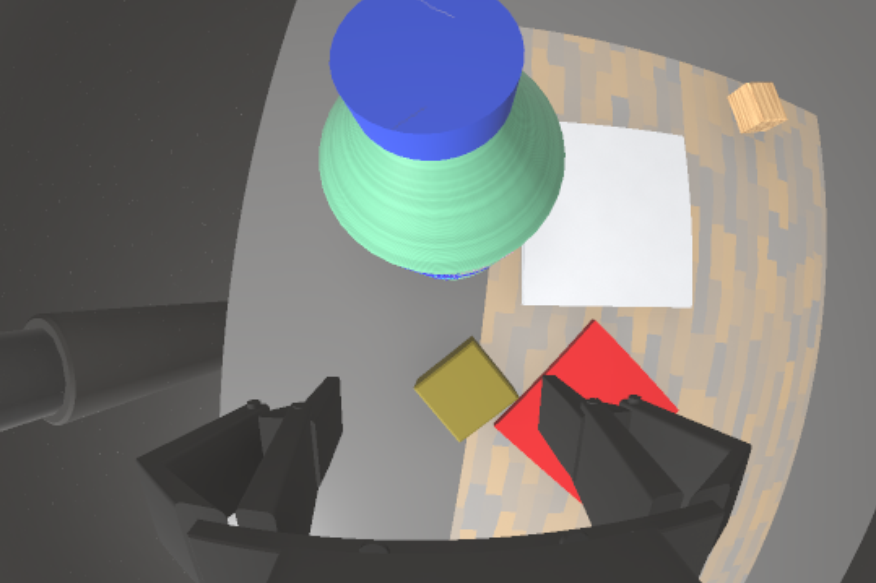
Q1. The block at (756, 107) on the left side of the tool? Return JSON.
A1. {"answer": false}

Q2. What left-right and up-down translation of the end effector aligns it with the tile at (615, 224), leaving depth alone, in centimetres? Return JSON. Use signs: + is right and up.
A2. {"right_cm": 9.3, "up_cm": 7.5}

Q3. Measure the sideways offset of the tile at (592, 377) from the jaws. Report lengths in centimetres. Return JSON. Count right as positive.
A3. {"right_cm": 8.2}

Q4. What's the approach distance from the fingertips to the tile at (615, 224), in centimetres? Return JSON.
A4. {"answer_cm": 4.7}

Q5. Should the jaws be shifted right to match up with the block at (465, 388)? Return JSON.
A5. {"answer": true}

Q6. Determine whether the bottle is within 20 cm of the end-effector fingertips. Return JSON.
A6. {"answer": true}

